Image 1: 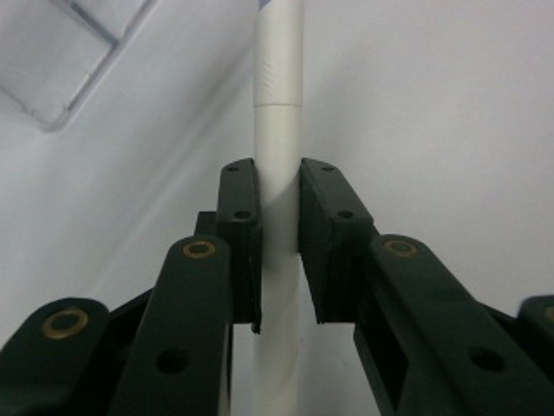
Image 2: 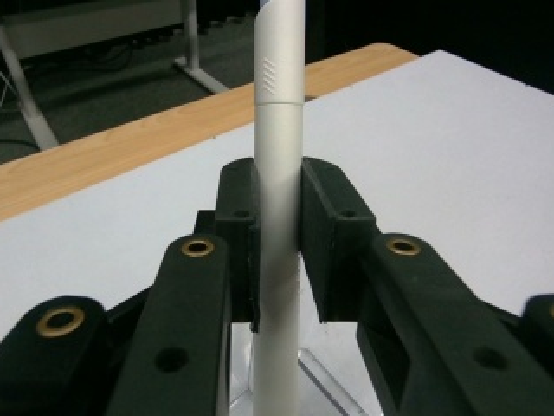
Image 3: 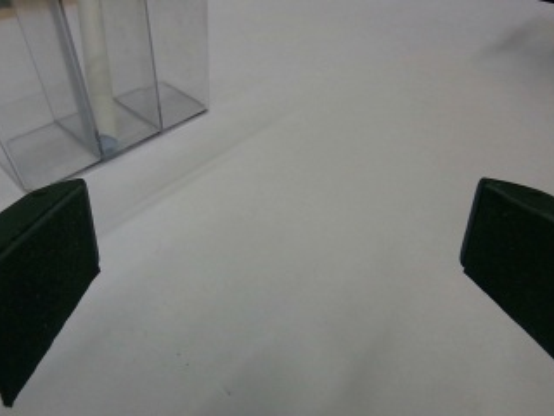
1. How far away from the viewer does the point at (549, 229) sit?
About 7.2 centimetres.
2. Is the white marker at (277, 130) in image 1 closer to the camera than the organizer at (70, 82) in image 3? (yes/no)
Yes.
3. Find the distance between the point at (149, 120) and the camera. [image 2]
About 40.7 centimetres.
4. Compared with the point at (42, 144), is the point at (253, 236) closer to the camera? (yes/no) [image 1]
Yes.
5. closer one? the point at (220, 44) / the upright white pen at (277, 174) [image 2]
The upright white pen at (277, 174).
